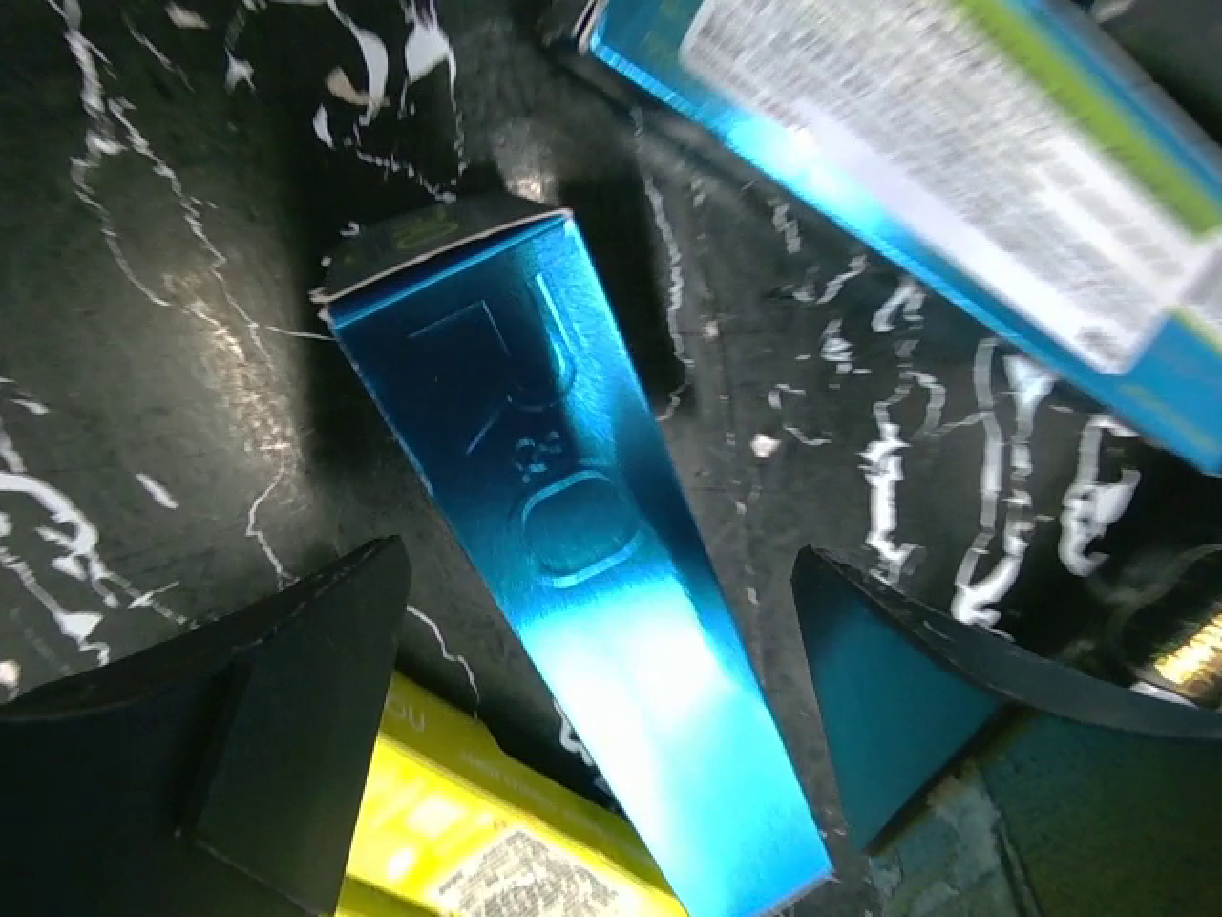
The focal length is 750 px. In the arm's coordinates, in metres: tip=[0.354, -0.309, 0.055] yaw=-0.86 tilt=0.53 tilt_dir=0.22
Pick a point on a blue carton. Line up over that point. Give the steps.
Blue carton: pixel (468, 310)
Going straight down, the gripper lands at: (604, 562)
Offset right in the picture ~ -0.024 m
Offset up in the picture ~ 0.054 m
Picture right, in the arm's axes = (cos(yaw), sin(yaw)) = (cos(-0.86), sin(-0.86)) = (0.652, -0.758)
Picture up, in the arm's axes = (-sin(yaw), cos(yaw)) = (0.758, 0.652)
Move = offset right * picture right + offset up * picture up = -0.024 * (0.652, -0.758) + 0.054 * (0.758, 0.652) = (0.025, 0.053) m
Goal = tip + move = (0.354, -0.309) + (0.025, 0.053) = (0.379, -0.256) m
Length of the move = sqrt(0.025**2 + 0.053**2) = 0.059 m
Lined up to begin with (within 0.02 m)? 0.059 >= 0.02, so no
